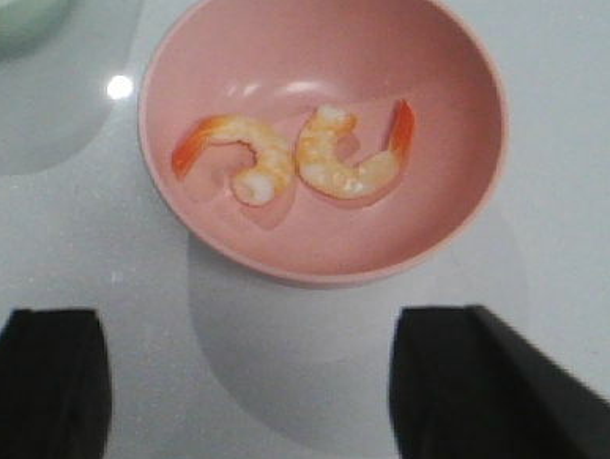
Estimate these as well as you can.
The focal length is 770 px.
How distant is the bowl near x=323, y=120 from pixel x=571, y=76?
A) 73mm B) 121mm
B
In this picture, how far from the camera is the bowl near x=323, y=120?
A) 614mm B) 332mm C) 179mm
B
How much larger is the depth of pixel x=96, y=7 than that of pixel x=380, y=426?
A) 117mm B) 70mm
B
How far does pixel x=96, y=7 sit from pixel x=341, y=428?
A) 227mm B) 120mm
A
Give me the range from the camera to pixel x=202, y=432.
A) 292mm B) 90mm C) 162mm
A
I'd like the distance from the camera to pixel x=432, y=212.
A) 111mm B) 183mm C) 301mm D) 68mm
C
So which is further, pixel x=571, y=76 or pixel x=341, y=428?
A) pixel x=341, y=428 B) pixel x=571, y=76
B
